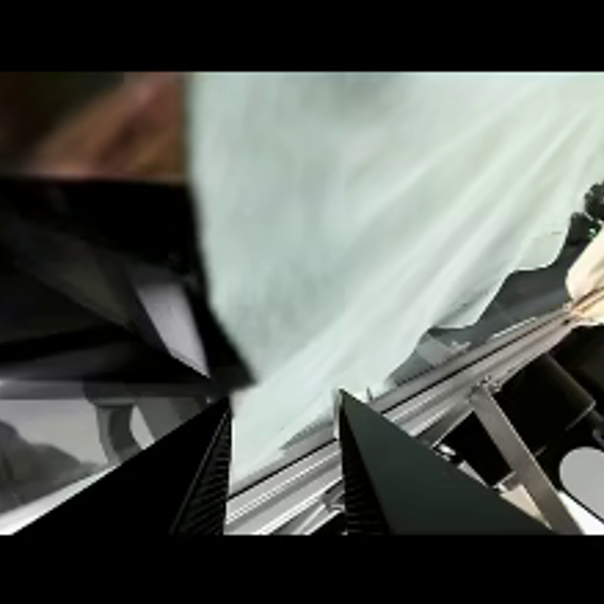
the spot at (401, 279) camera distance: 8 inches
the spot at (472, 106) camera distance: 5 inches
the spot at (522, 244) camera distance: 10 inches
the spot at (453, 481) camera distance: 5 inches
the spot at (299, 450) camera distance: 15 inches
the spot at (492, 153) camera distance: 7 inches
